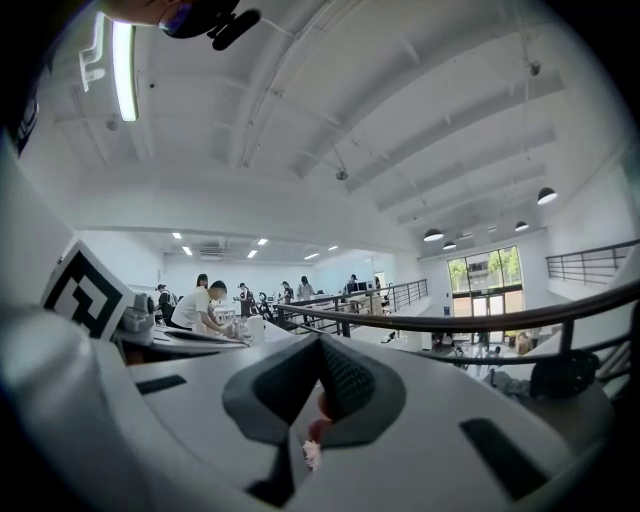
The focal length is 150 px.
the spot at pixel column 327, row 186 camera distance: 3.37 m
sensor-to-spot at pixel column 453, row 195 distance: 3.56 m
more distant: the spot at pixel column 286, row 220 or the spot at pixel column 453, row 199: The spot at pixel column 453, row 199
